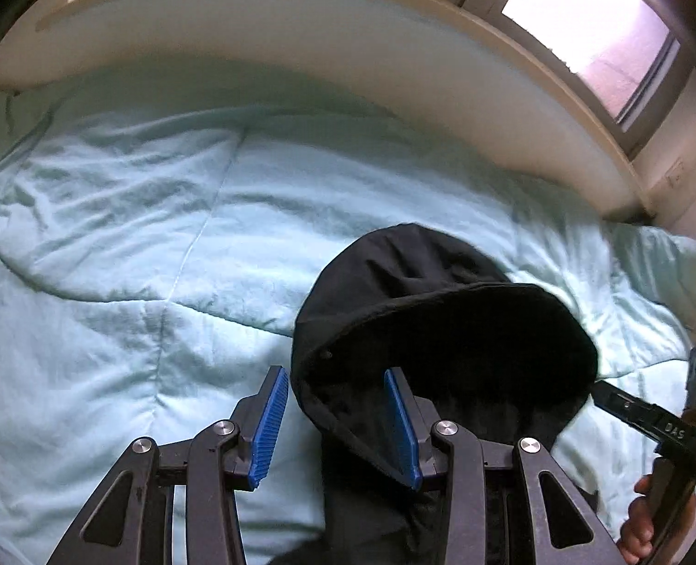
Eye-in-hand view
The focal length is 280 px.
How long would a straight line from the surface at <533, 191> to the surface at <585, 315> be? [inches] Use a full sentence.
Going straight from the surface at <533, 191> to the surface at <585, 315> covers 8.7 inches.
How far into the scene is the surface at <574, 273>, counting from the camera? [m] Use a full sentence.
From the viewpoint of this photo, the surface at <574, 273> is 0.358 metres away.
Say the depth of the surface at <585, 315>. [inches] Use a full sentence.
The surface at <585, 315> lies at roughly 13.5 inches from the camera.
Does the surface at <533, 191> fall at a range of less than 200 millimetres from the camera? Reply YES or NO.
NO
